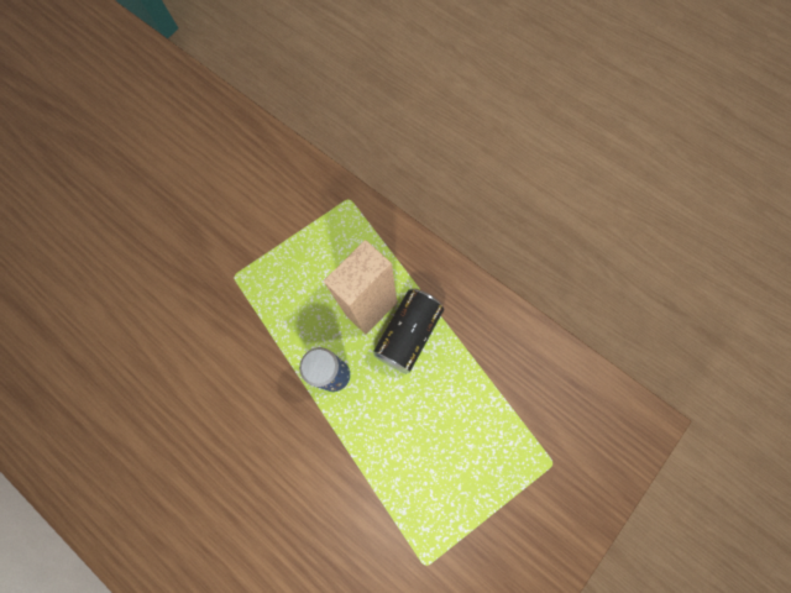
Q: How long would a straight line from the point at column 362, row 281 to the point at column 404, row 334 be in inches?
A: 6.2
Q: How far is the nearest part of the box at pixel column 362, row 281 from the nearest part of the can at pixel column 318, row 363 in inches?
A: 2.2
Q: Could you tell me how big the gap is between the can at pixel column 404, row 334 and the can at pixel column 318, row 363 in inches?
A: 1.8
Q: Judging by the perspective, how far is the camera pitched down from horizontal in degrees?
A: 75
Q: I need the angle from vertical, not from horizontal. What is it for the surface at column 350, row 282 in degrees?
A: 90
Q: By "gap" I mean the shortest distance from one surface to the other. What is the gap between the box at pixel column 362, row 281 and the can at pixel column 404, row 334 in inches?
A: 0.4
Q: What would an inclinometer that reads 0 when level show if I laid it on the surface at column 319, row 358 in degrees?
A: 0
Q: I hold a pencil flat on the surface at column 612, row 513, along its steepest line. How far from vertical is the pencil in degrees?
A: 90
